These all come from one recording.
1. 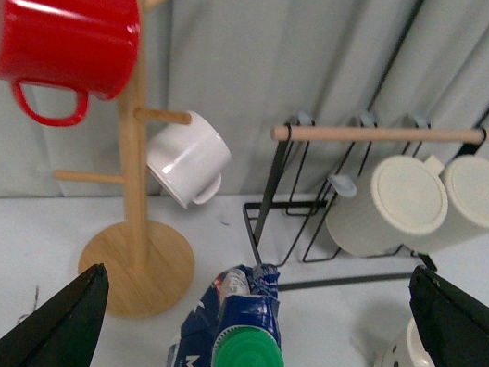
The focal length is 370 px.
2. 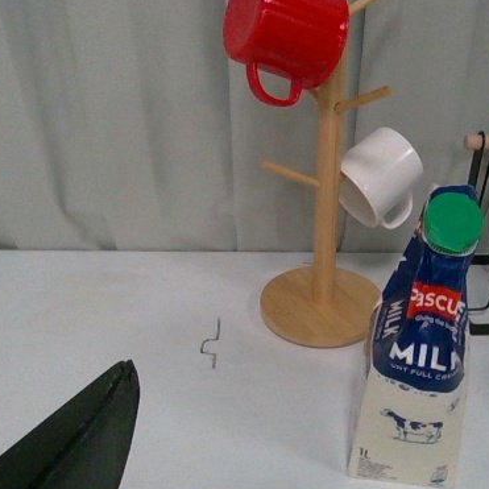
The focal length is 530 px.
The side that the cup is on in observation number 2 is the right.
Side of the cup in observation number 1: left.
